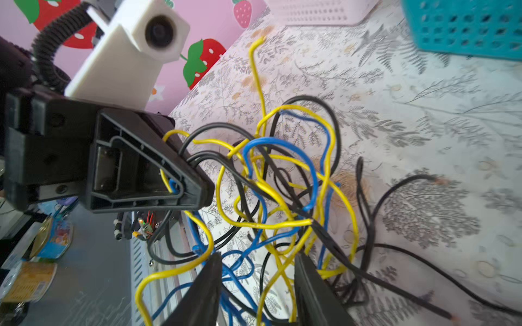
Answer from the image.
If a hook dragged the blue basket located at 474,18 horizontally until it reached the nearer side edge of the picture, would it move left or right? right
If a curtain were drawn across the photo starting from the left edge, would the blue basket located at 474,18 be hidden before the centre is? no
